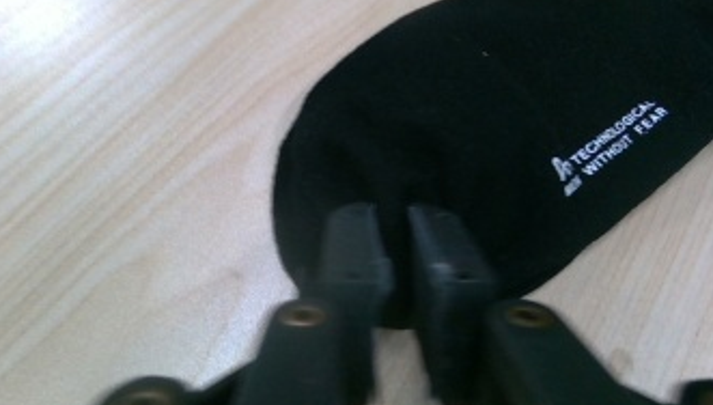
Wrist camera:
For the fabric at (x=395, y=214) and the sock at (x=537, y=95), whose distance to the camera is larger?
sock
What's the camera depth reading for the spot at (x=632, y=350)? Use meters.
0.114
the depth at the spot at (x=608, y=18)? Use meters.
0.141
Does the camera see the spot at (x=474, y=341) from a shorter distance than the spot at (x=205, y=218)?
Yes.
